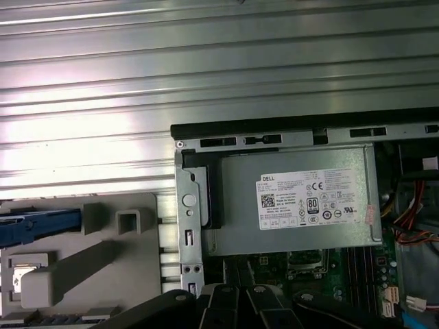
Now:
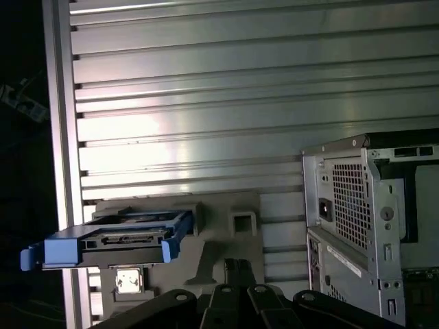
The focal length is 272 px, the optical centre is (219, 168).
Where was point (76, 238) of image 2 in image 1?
out of view
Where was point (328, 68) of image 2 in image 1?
[226, 77]
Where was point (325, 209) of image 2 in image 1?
hidden
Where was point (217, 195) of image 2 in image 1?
[117, 196]
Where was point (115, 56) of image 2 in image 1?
[30, 65]
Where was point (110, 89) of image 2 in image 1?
[24, 96]
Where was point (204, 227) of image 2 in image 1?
[104, 227]
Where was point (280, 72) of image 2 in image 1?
[181, 80]
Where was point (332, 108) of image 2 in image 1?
[229, 114]
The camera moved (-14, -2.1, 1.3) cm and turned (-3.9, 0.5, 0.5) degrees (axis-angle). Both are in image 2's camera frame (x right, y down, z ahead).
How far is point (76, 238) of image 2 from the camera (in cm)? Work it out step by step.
Match in image 1: out of view, so can't triangulate
Estimated depth ≈ 20.7 cm
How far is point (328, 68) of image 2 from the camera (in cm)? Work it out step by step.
Match in image 1: (226, 77)
Lens distortion: small
Corrected for the turn = (226, 77) rotated by (3.9, -0.5, -0.5) degrees = (223, 56)
Shift in x = 223 − 328 = -105 px
Pixels from centre = 223 − 219 = 4 px
Depth = (focal length × move right − pixels from centre × move ahead) / shift = (272 × (-14) − 4 × 1.3) / (-105) = (-3808 − 5.2) / (-105) = -3813.2 / (-105) = 36.3 cm
